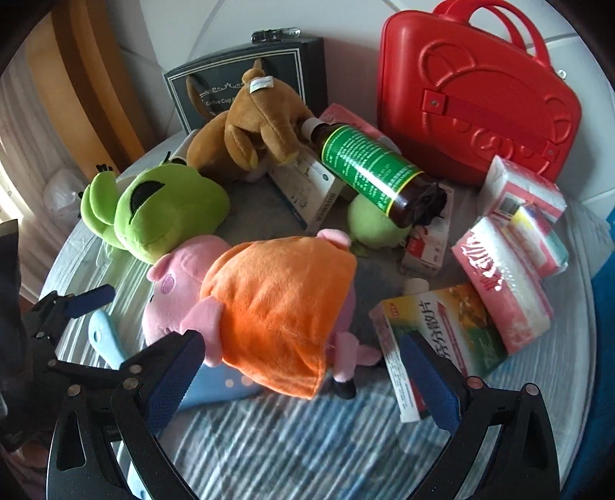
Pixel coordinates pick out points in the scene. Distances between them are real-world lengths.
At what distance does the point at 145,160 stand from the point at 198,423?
53.6 cm

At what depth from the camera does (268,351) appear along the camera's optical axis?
12.5 cm

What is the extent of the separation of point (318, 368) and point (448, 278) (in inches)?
6.60

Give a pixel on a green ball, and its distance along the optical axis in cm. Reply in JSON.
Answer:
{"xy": [372, 226], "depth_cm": 20.7}

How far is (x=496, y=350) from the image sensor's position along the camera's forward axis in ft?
0.44

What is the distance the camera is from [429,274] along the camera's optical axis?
0.674 ft

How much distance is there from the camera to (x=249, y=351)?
5.08 inches

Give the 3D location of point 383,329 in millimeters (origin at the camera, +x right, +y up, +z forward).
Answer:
(51, -42, 141)

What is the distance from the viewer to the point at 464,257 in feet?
0.56

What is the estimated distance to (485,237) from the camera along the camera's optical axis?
149 millimetres

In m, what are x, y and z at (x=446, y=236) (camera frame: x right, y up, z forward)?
(0.147, 0.027, 0.209)

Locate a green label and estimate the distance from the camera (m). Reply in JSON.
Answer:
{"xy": [368, 165], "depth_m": 0.168}

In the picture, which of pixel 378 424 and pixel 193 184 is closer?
pixel 378 424

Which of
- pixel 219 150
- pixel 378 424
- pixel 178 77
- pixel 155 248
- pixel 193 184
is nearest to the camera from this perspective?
pixel 378 424

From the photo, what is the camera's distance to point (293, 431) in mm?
154

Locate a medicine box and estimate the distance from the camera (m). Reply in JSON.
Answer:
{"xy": [442, 343], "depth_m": 0.133}

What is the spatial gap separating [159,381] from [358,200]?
0.679 feet

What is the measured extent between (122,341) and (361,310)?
10.29 inches

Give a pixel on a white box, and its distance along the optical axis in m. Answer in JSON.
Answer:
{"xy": [308, 185], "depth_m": 0.235}

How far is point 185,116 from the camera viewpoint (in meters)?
0.35

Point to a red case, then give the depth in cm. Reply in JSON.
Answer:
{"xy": [475, 99], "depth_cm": 15.5}

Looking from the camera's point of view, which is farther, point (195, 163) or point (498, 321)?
point (195, 163)
